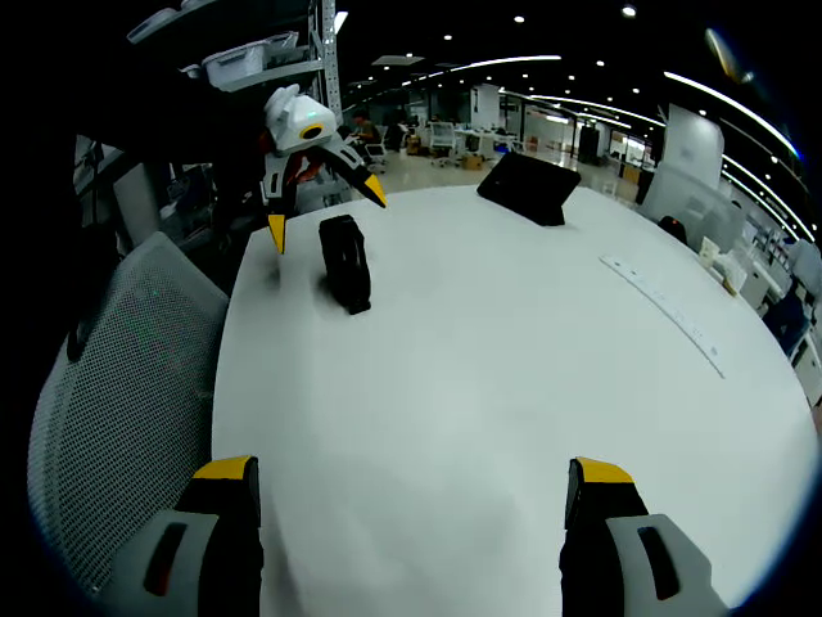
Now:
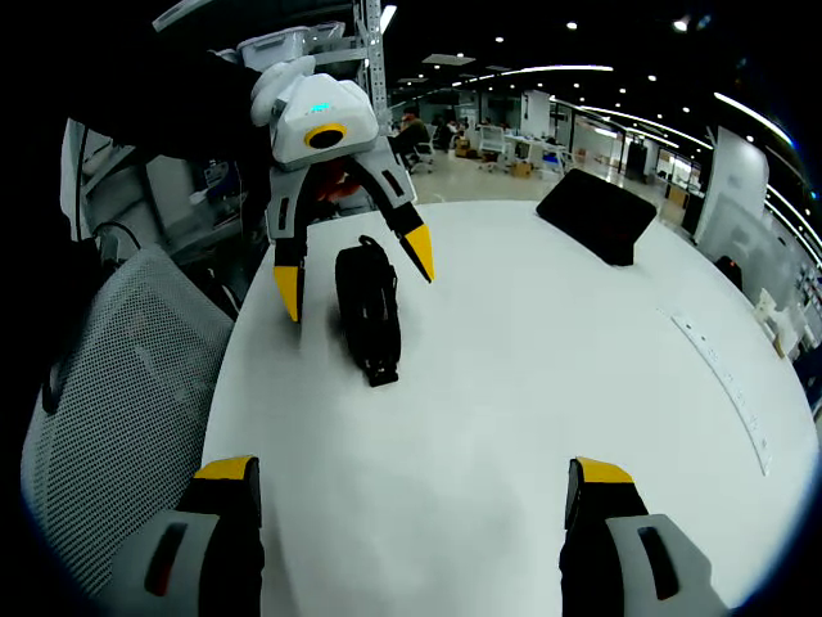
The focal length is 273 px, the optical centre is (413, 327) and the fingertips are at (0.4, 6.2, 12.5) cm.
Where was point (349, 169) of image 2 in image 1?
[315, 155]
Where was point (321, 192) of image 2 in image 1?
[290, 178]
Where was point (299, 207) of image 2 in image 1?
[284, 180]
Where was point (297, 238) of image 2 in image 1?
[283, 198]
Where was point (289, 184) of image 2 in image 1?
[278, 165]
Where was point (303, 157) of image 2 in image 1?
[295, 145]
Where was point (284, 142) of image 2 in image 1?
[287, 135]
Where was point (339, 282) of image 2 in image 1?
[323, 238]
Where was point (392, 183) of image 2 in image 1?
[348, 156]
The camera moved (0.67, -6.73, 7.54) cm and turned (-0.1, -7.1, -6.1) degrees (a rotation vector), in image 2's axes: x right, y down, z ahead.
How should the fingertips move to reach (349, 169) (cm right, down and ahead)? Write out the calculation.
In image 1: (315, 155)
Lens distortion: too large to triangulate
Depth by eye ≈ 20.1 cm
Right of the camera ≈ -5.4 cm
Down from the camera ≈ -13.6 cm
Offset = (right, down, depth) − fingertips = (-5.4, -13.6, 20.1) − (0.4, 6.2, 12.5) = (-5.8, -19.8, 7.6) cm
Between the fingers? no
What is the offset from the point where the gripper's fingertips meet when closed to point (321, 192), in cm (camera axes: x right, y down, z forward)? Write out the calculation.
In image 1: (290, 178)
Lens distortion: too large to triangulate
Depth by eye ≈ 22.1 cm
Right of the camera ≈ -8.5 cm
Down from the camera ≈ -12.6 cm
Offset = (right, down, depth) − fingertips = (-8.5, -12.6, 22.1) − (0.4, 6.2, 12.5) = (-8.9, -18.8, 9.6) cm
Between the fingers? no
